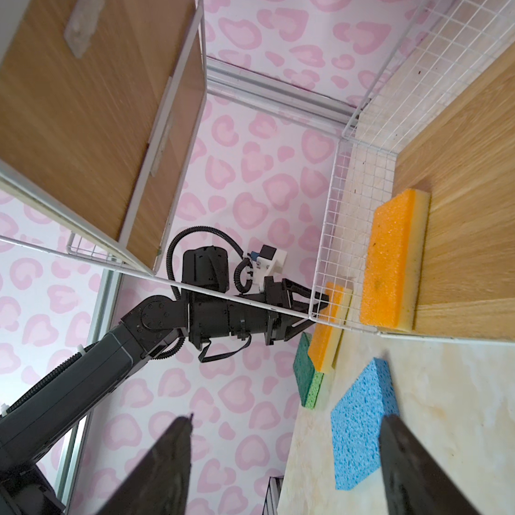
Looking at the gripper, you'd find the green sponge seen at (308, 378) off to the right in this shot.
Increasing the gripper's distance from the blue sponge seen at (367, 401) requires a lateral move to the left.
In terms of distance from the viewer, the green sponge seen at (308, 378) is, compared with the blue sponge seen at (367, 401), farther.
